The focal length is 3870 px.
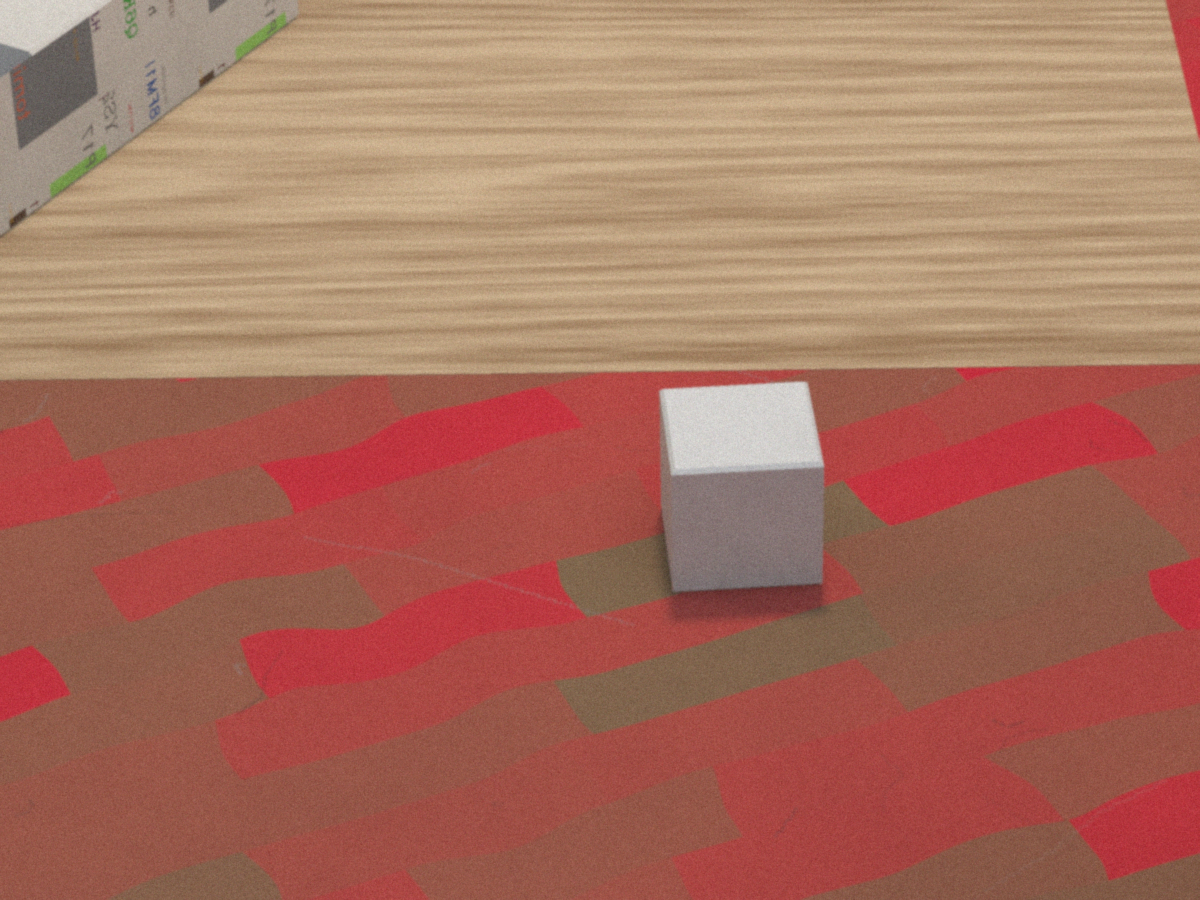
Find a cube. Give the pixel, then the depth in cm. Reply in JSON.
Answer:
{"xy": [741, 486], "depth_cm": 71.1}

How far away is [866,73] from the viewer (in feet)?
2.91

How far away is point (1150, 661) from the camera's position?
70.4 cm

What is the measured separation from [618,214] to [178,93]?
11.2 centimetres

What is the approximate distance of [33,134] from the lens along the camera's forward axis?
83.4 cm

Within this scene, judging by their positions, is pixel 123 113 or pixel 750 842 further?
pixel 123 113

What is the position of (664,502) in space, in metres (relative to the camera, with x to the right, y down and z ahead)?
(0.012, 0.010, 0.735)

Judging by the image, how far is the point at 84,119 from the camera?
2.787 feet

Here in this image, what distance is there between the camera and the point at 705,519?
71.4 centimetres

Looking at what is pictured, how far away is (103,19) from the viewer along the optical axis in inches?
33.28

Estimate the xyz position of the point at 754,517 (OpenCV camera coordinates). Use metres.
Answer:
(0.029, 0.012, 0.715)

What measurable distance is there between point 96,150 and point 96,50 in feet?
0.08

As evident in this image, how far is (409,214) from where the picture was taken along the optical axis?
839 millimetres

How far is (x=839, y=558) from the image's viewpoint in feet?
2.40

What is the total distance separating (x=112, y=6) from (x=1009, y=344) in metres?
0.21

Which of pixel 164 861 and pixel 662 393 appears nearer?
pixel 164 861

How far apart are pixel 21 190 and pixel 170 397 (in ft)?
0.26

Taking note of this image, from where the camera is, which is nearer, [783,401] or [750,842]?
[750,842]
